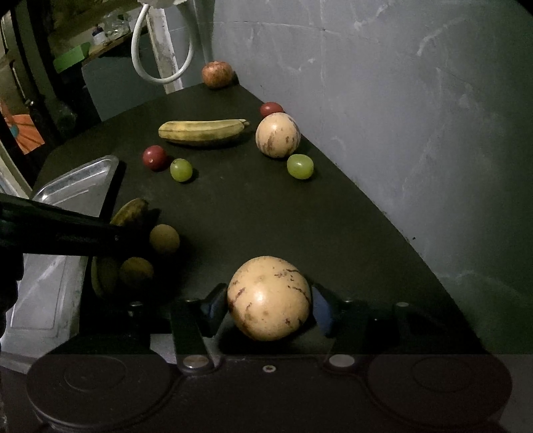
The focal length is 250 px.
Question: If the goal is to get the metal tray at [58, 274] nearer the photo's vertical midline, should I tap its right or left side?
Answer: left

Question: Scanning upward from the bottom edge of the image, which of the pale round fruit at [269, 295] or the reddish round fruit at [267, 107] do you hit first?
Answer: the pale round fruit

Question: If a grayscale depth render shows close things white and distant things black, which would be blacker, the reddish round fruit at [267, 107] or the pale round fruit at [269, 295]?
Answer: the reddish round fruit

